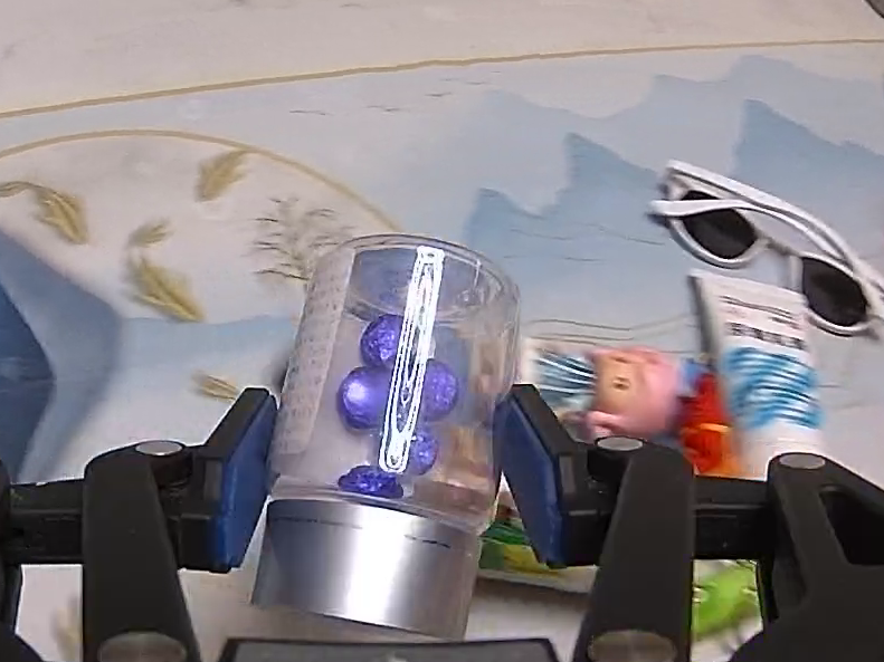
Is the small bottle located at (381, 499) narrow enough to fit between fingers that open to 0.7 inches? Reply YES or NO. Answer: NO.
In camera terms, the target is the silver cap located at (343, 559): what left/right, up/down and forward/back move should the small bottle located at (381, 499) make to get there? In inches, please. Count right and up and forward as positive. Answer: (-0.2, -0.3, -0.2)
